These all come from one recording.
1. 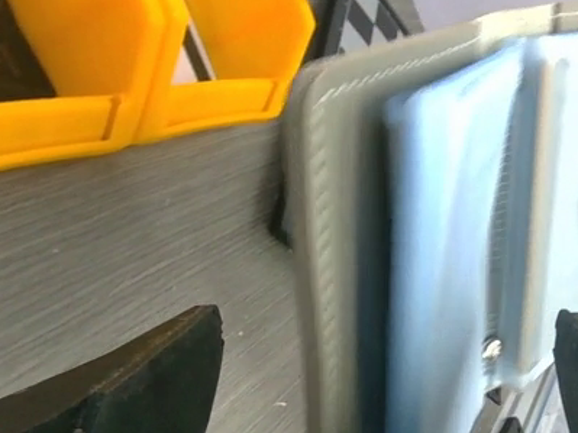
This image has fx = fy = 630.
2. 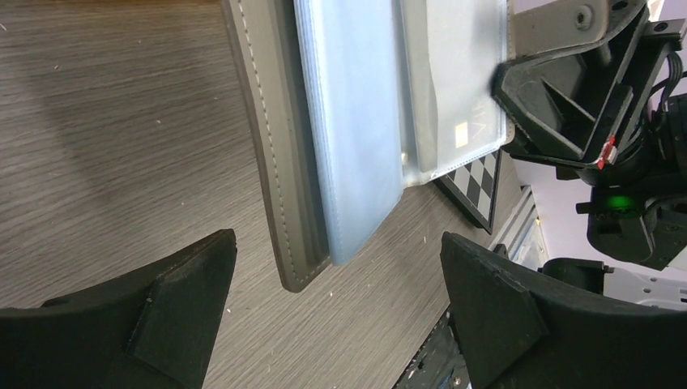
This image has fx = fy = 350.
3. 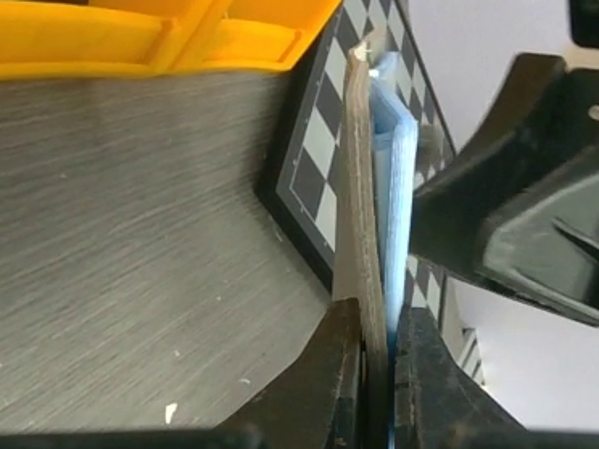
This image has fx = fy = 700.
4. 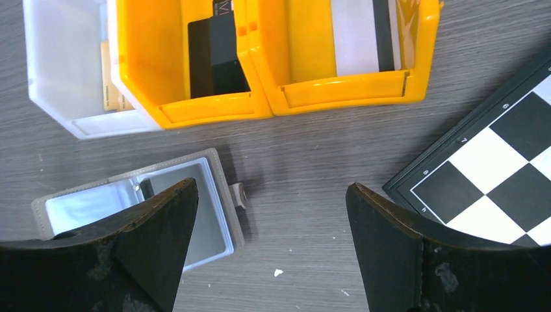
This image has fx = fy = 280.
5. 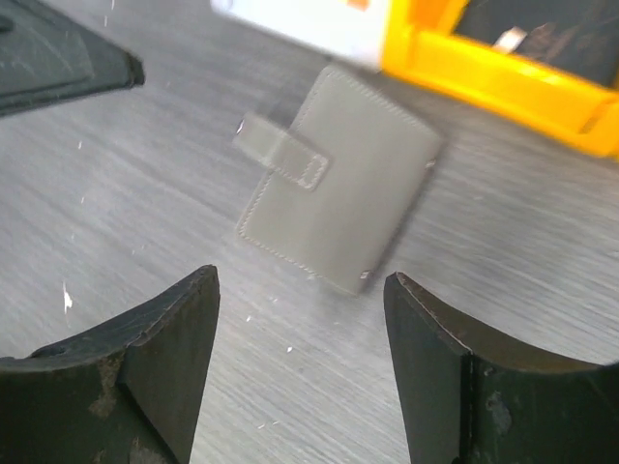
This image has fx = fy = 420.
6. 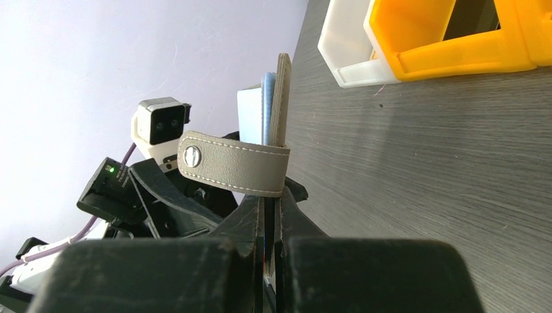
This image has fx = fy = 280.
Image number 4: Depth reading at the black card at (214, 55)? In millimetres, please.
288 millimeters
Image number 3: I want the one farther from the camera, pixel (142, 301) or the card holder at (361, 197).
pixel (142, 301)
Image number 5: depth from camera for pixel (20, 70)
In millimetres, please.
130 millimeters
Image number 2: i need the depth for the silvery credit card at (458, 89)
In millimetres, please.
155 millimeters
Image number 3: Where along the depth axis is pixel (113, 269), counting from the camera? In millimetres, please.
312 millimeters
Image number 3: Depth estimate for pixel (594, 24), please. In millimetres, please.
288 millimeters
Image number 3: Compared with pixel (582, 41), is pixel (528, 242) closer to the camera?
yes
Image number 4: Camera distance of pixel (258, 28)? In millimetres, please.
196 millimeters
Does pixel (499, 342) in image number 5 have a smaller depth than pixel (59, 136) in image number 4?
yes
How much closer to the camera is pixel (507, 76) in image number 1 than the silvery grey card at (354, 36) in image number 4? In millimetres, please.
123 millimeters
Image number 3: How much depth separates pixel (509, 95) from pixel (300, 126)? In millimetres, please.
162 millimeters
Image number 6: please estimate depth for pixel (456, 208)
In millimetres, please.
224 millimeters
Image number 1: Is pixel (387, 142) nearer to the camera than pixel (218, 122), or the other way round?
pixel (387, 142)
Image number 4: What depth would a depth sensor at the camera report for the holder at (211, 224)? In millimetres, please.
259 millimeters
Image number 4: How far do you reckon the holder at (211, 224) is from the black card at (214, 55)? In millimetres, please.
169 millimeters
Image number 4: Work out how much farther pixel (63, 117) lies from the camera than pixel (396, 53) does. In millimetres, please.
61 millimeters
